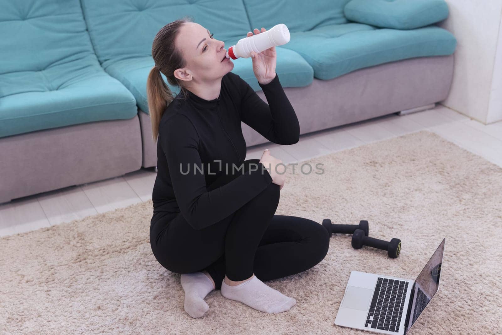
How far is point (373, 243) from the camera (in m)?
1.821
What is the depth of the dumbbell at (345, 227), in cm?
191.3
